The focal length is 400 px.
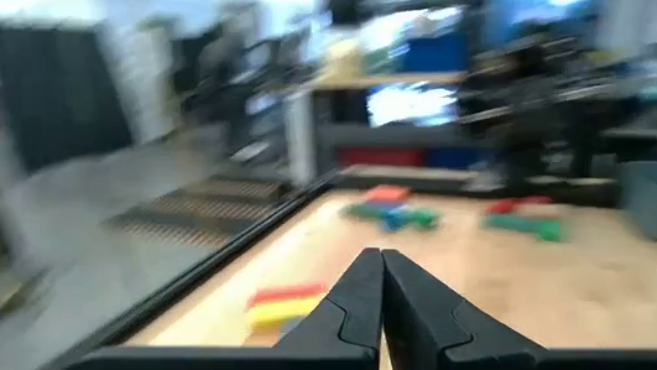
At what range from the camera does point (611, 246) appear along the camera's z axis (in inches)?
20.08

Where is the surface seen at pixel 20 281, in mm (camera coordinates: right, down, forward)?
(-1756, 551, 2302)

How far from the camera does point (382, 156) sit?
252.1cm

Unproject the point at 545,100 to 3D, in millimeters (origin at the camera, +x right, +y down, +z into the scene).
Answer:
(276, -107, 503)

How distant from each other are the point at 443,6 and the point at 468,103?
84.49 inches

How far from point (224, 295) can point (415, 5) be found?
245.7 cm

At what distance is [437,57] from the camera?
7.294 feet

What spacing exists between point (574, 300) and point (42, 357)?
6.581 feet

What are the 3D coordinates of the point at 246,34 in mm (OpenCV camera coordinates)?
(-825, -1530, 4162)

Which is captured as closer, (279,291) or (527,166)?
(279,291)

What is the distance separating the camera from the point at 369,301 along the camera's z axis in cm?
7.3

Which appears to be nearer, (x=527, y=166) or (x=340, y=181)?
(x=527, y=166)

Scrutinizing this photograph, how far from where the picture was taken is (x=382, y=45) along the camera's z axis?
238.2 centimetres

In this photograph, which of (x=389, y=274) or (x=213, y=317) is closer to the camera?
(x=389, y=274)

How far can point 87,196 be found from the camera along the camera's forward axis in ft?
12.263

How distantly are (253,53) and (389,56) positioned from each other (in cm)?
222.5

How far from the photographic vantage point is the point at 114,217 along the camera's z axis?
330.2cm

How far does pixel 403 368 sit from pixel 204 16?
4.489 meters

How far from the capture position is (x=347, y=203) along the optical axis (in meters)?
0.740

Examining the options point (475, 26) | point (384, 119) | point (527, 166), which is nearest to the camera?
point (527, 166)

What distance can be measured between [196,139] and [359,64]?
248.7 cm

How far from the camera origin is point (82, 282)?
2271 millimetres

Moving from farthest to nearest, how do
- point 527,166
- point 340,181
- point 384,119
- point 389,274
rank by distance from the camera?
1. point 384,119
2. point 340,181
3. point 527,166
4. point 389,274
